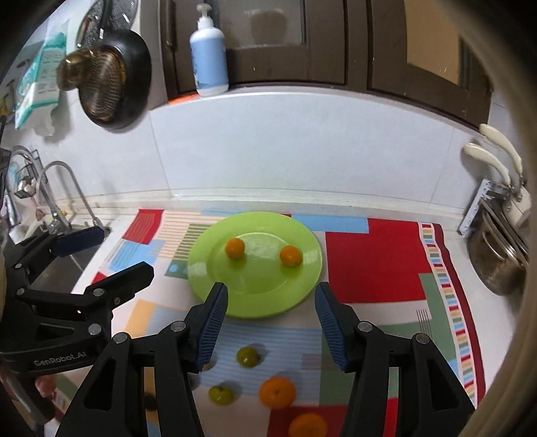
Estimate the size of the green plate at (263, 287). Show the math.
Actual size ~ 21.5 cm
Edges: (187, 264), (322, 264)
Size in pixels = 322 - 187 = 135 px
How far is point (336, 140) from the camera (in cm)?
31.4
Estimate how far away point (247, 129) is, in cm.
31.9
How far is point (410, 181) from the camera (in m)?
0.337
